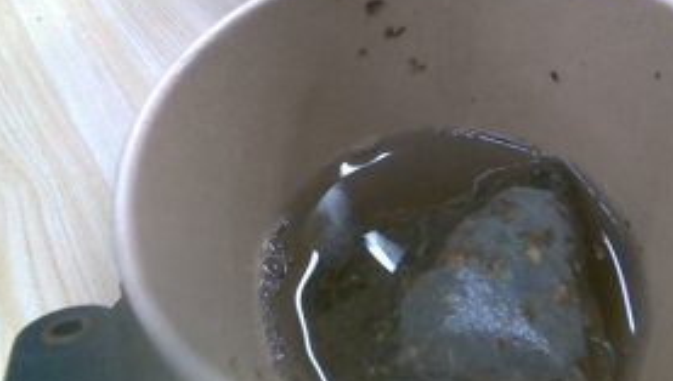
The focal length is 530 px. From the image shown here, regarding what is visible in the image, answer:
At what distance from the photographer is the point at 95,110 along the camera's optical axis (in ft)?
0.659

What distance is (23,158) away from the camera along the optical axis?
0.191 metres

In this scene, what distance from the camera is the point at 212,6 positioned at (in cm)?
23.4

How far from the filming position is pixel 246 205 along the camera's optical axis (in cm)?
9.5

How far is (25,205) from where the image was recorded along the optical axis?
176 mm

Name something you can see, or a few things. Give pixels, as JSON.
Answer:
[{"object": "tea bag", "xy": [494, 294]}]

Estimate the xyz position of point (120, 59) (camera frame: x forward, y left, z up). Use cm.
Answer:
(21.9, 8.6, 5.3)

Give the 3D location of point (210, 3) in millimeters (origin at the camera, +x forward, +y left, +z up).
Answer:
(235, 55, 82)

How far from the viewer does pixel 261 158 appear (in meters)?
0.097

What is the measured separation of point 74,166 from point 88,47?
6.9cm

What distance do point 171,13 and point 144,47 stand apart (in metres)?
0.024

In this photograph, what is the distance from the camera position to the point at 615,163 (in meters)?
0.090

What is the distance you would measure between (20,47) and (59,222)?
11.0 cm

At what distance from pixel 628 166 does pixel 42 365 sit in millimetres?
91

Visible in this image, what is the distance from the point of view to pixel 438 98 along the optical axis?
0.361 ft
